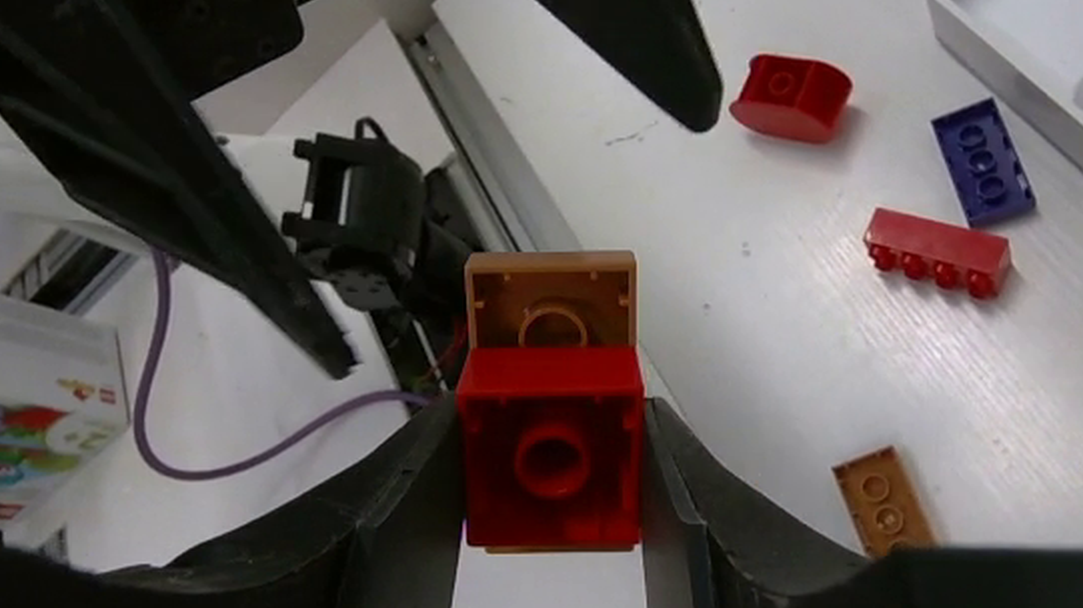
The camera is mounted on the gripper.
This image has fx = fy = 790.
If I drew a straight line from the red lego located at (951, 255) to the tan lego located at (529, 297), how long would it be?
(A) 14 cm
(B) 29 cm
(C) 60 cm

B

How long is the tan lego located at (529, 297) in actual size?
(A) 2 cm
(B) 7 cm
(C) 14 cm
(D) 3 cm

D

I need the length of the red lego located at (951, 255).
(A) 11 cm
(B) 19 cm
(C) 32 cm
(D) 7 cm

D

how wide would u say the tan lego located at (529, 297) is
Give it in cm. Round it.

2 cm.

